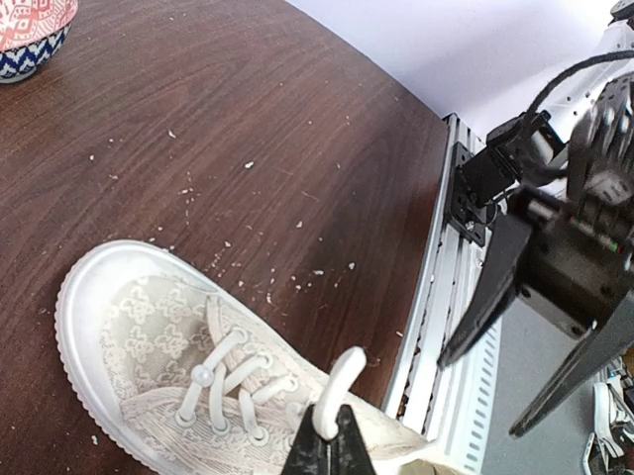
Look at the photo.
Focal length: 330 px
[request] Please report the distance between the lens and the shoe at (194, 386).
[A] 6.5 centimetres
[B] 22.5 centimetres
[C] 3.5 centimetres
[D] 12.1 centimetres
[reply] [D] 12.1 centimetres
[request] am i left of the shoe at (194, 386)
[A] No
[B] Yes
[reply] [A] No
